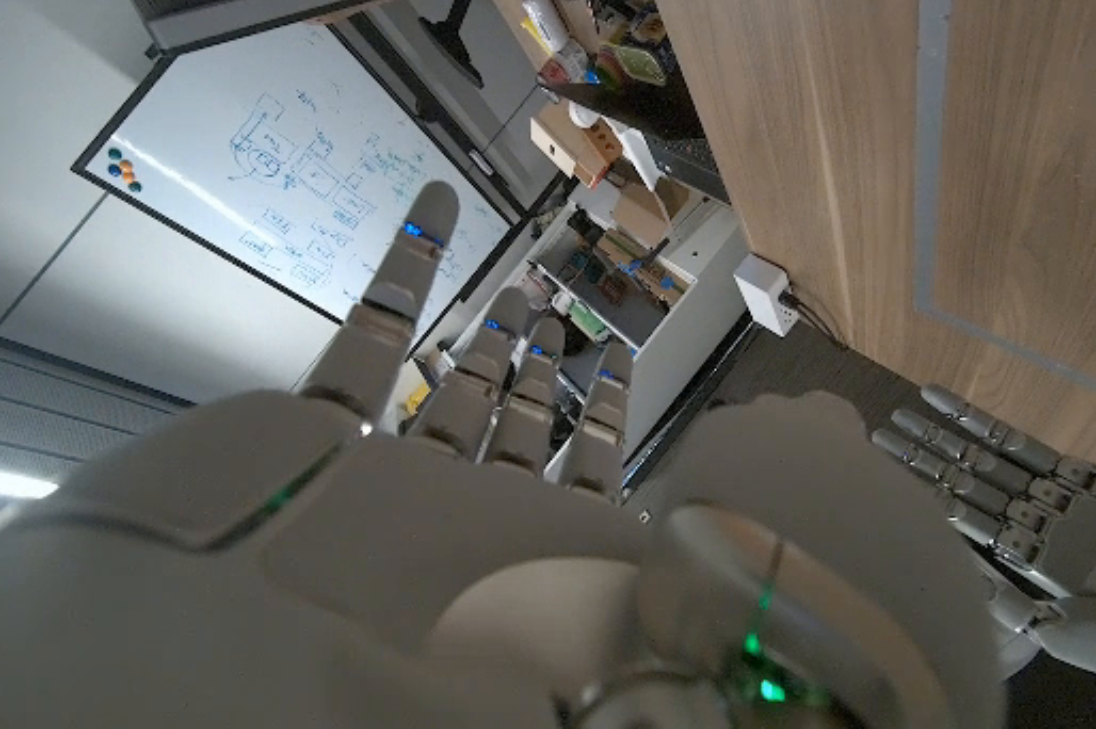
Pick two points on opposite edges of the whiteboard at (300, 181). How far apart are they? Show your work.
Physical size ~ 75.2 cm
Edges: (250, 269), (366, 70)
Size in the image = sqrt((366 - 250)**2 + (269 - 70)**2) = 230 px
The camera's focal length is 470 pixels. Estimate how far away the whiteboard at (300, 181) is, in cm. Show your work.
Distance from the camera = focal length * physical size / size in the image = 470 * 75.2 / 230 = 153.7 cm
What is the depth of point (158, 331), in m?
1.799
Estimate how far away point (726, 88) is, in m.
0.499
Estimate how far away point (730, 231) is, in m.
1.955
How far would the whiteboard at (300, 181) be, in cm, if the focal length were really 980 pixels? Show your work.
Distance from the camera = focal length * physical size / size in the image = 980 * 75.2 / 230 = 320.4 cm
